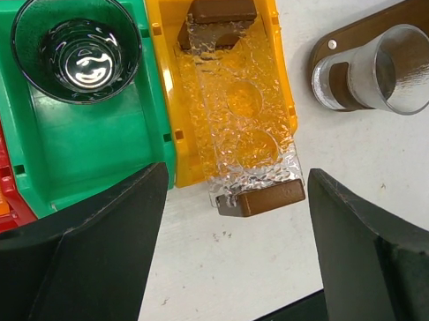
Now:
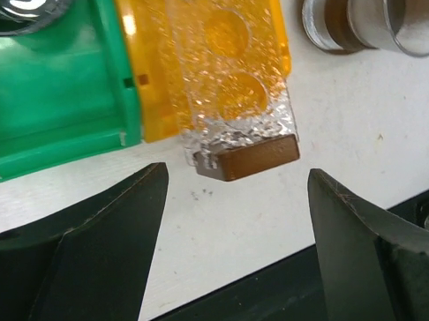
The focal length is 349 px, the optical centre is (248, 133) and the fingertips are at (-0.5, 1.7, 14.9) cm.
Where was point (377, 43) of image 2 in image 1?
[373, 104]
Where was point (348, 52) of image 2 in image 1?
[350, 111]
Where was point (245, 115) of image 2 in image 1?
[260, 164]
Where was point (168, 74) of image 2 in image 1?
[197, 131]
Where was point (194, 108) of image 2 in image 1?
[218, 157]
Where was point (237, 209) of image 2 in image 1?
[253, 251]
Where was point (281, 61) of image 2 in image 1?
[288, 120]
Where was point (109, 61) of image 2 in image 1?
[152, 120]
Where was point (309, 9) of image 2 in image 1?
[316, 75]
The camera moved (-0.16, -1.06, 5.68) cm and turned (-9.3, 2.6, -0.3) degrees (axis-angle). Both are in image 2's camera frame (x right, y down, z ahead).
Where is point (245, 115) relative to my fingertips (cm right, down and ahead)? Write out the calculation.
In image 1: (260, 164)
Lens distortion: small
With the camera's turn undone = (260, 164) rotated by (9.3, -2.6, 0.3) degrees = (244, 107)
Parallax in y = 107 - 115 = -8 px, too small to triangulate
Estimated depth ~ 24.5 cm
Right of the camera = (x - centre x) * depth / focal length = (245 - 248) * 24.5 / 349 = -0.2 cm
Down from the camera = (y - centre y) * depth / focal length = (115 - 133) * 24.5 / 349 = -1.3 cm
Offset = (right, down, depth) - fingertips = (-0.2, -1.3, 24.5) - (-0.5, 1.7, 14.9) = (0.3, -3.0, 9.6) cm
If I closed now, would that point be between the fingertips? no
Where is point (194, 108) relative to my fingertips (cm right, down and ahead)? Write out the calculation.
In image 1: (218, 157)
Lens distortion: small
With the camera's turn undone = (218, 157) rotated by (9.3, -2.6, 0.3) degrees = (202, 100)
Parallax in x = 202 - 194 = 8 px, too small to triangulate
Estimated depth ~ 22.9 cm
Right of the camera = (x - centre x) * depth / focal length = (194 - 248) * 22.9 / 349 = -3.5 cm
Down from the camera = (y - centre y) * depth / focal length = (108 - 133) * 22.9 / 349 = -1.6 cm
Offset = (right, down, depth) - fingertips = (-3.5, -1.6, 22.9) - (-0.5, 1.7, 14.9) = (-3.0, -3.3, 8.0) cm
If I closed now, would that point be between the fingertips? no
